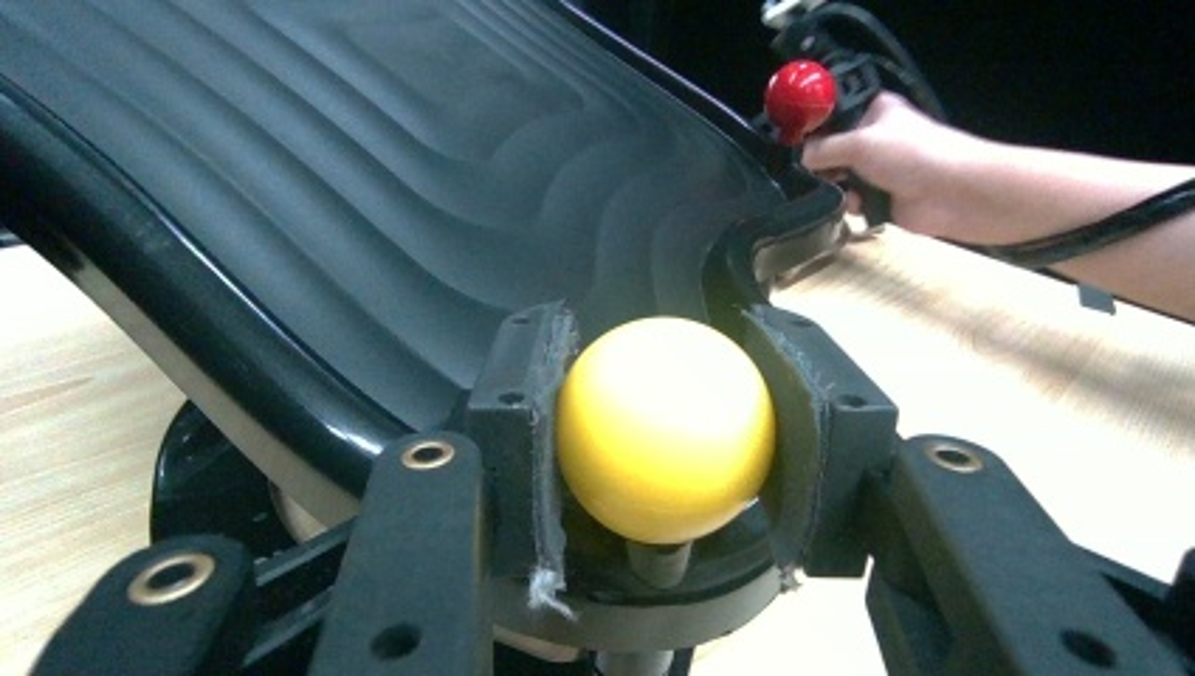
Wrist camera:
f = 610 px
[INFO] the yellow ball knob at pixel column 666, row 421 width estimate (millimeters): 30
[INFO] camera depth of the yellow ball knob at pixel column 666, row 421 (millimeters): 82
